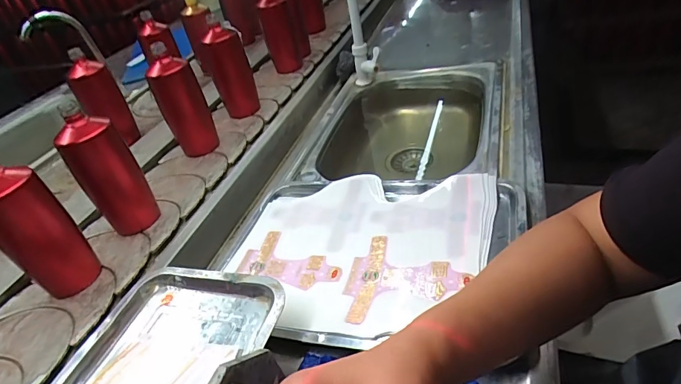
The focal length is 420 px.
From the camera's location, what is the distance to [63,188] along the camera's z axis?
848 millimetres

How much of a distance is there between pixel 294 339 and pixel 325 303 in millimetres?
60

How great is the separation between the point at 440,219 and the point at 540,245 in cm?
23.3

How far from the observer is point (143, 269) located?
594 millimetres

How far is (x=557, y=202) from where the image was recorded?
45.49 inches

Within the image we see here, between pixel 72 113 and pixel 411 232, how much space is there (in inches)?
19.69

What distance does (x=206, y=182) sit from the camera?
754 mm

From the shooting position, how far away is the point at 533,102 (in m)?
0.764

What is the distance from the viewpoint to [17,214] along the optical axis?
518 mm

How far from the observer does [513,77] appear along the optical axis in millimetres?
837

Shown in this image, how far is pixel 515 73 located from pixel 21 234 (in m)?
0.865

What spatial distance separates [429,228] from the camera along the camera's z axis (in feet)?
1.803

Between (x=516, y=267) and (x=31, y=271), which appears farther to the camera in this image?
(x=31, y=271)

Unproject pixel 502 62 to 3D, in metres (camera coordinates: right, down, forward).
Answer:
(0.342, -0.273, 0.902)

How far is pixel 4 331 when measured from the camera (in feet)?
1.798

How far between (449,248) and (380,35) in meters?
1.166

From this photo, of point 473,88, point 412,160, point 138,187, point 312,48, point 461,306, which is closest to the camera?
point 461,306

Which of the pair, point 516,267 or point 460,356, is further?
point 516,267

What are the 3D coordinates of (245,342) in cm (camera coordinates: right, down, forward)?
(-9.4, 15.1, 42.0)

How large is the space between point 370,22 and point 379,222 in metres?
0.961

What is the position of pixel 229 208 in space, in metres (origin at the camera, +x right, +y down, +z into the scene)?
(-0.195, 0.030, 0.745)

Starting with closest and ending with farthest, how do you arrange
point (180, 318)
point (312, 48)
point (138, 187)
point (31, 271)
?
point (180, 318) < point (31, 271) < point (138, 187) < point (312, 48)

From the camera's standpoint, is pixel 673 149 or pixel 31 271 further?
pixel 31 271
